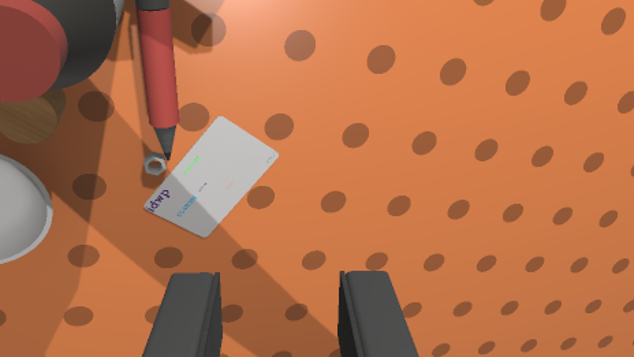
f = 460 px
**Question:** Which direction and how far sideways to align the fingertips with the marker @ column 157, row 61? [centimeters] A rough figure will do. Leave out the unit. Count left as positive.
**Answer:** 7

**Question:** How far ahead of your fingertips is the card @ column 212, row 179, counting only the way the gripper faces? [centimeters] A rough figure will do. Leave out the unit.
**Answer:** 19

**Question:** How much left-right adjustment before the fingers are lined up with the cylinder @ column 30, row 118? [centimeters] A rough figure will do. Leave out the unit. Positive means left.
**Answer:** 13

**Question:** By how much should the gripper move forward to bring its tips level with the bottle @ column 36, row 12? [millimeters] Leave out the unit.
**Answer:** 38

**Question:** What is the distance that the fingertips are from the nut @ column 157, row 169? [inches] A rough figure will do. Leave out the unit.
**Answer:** 8

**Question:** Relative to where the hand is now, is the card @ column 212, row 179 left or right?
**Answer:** left

